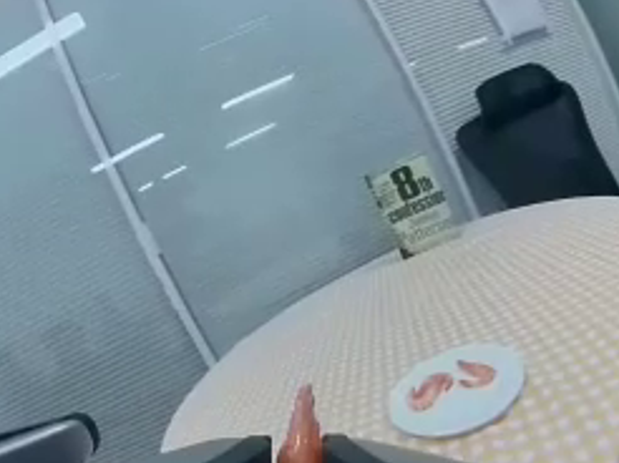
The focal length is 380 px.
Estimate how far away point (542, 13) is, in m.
1.346
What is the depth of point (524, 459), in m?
0.251
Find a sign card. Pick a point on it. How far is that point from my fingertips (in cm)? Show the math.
Where the fingertips would meet: at (271, 431), depth ≈ 10.7 cm
Sign card: at (411, 207), depth ≈ 95.8 cm
Forward = object depth - fingertip depth = 95.8 - 10.7 = 85.1 cm
Right of the fingertips ≈ 30.8 cm
Down from the fingertips ≈ -17.0 cm
Total distance = sqrt(forward^2 + right^2 + down^2) = sqrt(85.1^2 + 30.8^2 + (-17.0)^2) = 92.1 cm
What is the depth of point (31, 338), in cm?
112.3
